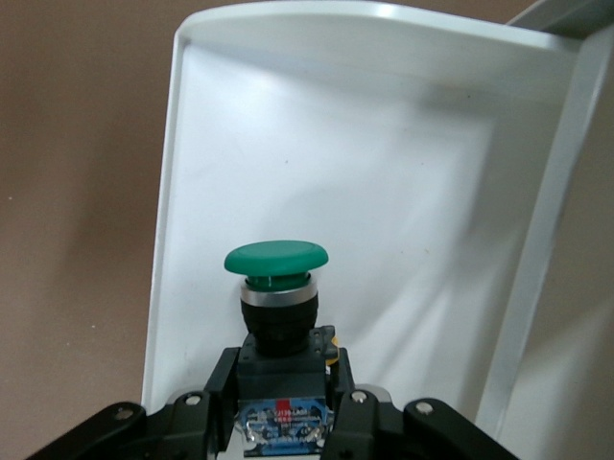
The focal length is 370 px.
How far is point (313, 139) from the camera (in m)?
0.18
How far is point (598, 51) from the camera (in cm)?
12.8
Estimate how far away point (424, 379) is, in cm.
21.2
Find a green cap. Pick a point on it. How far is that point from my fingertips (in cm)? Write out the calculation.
Where the fingertips would meet: at (284, 366), depth ≈ 16.4 cm
Green cap: at (275, 260), depth ≈ 13.2 cm
Ahead = object depth - fingertip depth = 13.2 - 16.4 = -3.2 cm
Right of the fingertips ≈ -0.1 cm
Down from the fingertips ≈ -5.0 cm
Total distance = sqrt(ahead^2 + right^2 + down^2) = sqrt((-3.2)^2 + (-0.1)^2 + (-5.0)^2) = 5.9 cm
